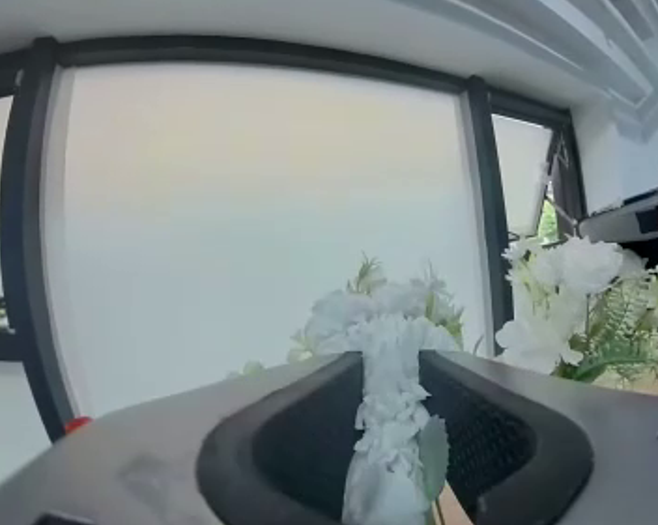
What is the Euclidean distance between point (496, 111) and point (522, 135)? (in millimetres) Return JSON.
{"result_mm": 358}
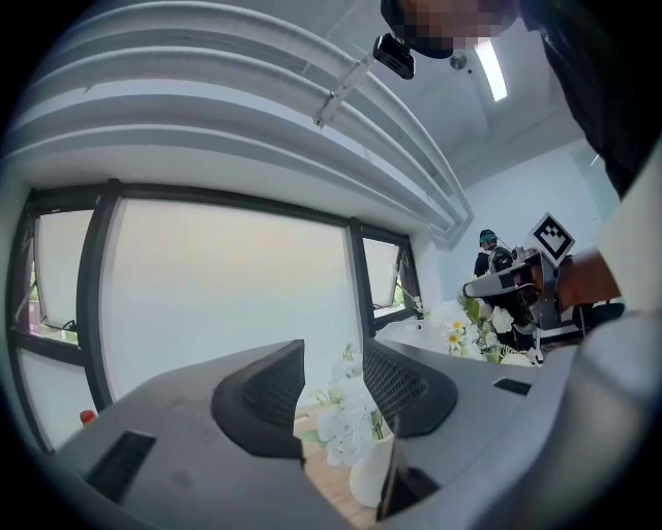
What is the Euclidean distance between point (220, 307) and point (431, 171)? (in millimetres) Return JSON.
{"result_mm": 3255}
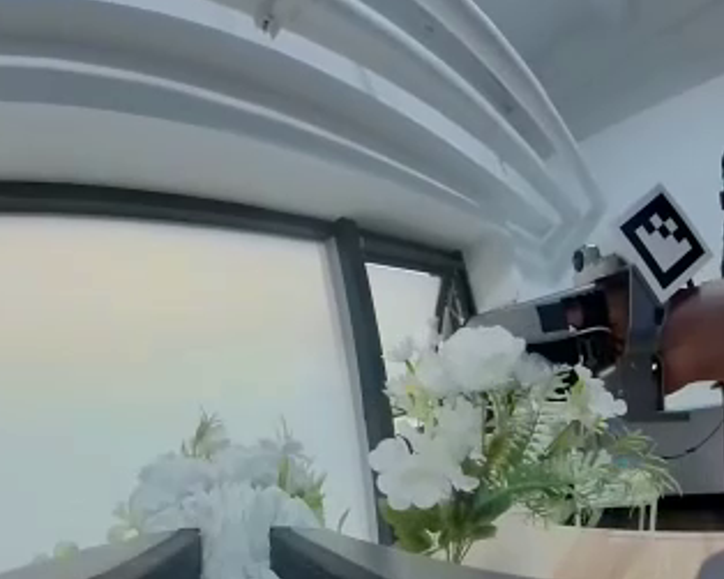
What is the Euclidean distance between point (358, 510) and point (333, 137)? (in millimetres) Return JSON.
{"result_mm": 1269}
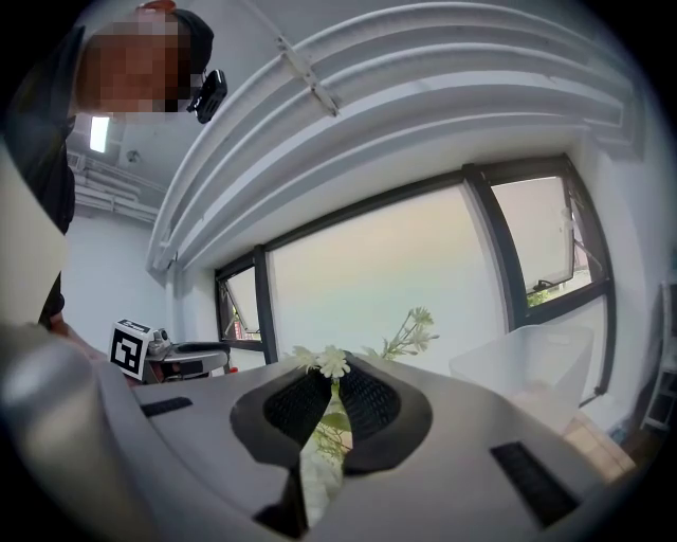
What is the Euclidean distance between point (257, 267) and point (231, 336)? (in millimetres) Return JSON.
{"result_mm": 989}
